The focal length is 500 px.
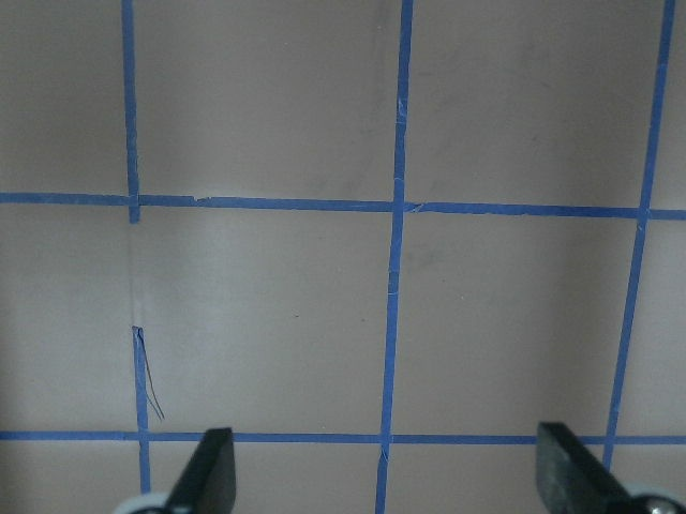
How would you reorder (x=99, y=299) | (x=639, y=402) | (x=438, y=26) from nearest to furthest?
(x=438, y=26), (x=99, y=299), (x=639, y=402)

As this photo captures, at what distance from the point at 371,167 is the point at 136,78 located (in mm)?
222

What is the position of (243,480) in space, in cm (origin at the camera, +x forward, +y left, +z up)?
(51.5, 10.5, -23.1)

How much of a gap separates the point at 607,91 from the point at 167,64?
1.302ft

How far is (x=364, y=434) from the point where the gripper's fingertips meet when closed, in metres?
0.37

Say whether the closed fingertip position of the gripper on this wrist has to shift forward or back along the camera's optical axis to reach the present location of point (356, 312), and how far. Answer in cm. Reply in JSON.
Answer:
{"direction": "forward", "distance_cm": 32.5}

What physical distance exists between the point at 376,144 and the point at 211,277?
0.20m

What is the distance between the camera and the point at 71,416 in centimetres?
49.5

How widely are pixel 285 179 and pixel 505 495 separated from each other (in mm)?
401

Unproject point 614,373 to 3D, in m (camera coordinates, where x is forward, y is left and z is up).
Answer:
(0.507, -0.275, -0.119)

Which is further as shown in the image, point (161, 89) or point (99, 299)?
point (99, 299)

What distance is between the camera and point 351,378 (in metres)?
0.50

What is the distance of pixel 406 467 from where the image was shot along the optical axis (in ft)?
1.70

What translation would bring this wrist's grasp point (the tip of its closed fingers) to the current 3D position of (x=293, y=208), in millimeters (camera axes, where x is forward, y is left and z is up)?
(305, 60, 103)

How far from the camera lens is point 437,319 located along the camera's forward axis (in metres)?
0.49

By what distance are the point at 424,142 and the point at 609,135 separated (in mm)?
173

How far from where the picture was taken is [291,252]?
473mm

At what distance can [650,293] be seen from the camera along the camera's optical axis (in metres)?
0.49

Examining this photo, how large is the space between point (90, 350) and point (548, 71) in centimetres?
50.4

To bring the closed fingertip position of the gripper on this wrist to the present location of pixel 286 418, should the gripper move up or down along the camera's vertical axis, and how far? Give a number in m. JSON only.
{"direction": "down", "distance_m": 0.105}

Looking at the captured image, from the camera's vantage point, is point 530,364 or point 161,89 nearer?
point 161,89

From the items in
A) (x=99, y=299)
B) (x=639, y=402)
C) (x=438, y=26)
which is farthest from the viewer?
(x=639, y=402)

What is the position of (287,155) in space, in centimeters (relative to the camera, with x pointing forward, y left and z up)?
(45.6, 5.3, 9.3)

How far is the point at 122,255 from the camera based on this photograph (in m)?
0.47

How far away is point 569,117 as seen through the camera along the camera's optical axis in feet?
1.50

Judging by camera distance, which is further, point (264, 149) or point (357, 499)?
point (357, 499)

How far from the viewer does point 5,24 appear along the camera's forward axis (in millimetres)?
428
